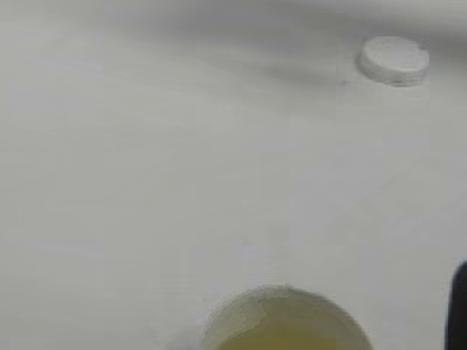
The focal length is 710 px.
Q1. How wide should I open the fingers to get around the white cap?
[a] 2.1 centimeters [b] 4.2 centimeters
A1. b

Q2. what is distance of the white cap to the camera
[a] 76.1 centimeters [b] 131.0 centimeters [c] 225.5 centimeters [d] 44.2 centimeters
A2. d

